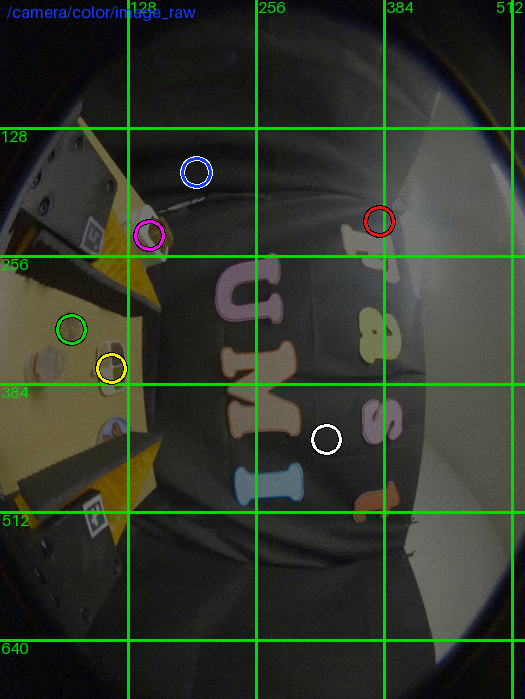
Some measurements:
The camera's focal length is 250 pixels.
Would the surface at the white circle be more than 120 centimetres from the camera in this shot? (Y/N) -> N
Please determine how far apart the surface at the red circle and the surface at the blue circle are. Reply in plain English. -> 101.2 centimetres
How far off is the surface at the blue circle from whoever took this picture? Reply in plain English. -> Approximately 88.4 centimetres.
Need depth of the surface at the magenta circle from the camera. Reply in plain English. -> Roughly 62.6 centimetres.
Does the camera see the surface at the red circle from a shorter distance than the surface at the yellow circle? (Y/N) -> N
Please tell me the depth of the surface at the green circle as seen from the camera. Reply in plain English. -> About 42.1 centimetres from the camera.
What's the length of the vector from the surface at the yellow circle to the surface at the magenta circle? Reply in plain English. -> About 41.6 centimetres, straight-line.
